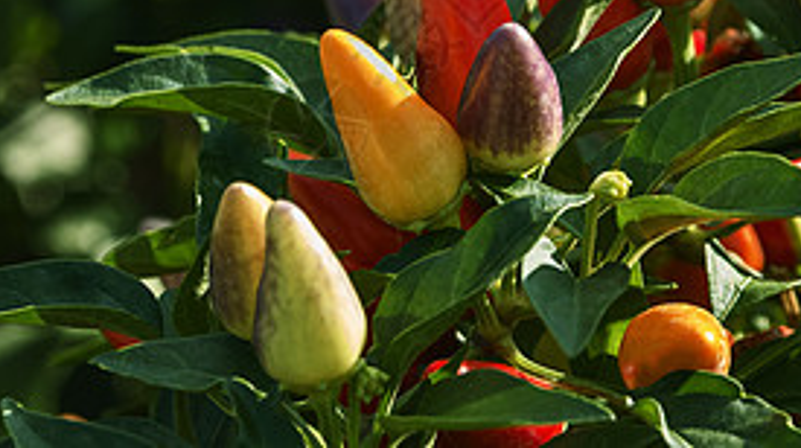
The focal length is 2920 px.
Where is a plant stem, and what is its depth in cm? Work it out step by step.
Location: (560, 376)
Opposite edges: (496, 350), (627, 405)
Apparent span = √((627 − 496)² + (405 − 350)²) = 142 px
Actual span ≈ 2.2 cm
Depth = focal length × actual span / apparent span = 2920 × 2.2 / 142 = 45.2 cm
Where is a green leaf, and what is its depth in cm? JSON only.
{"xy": [39, 298], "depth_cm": 43.9}
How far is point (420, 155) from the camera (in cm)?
43.3
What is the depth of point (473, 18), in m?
0.450
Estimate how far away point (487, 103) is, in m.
0.428
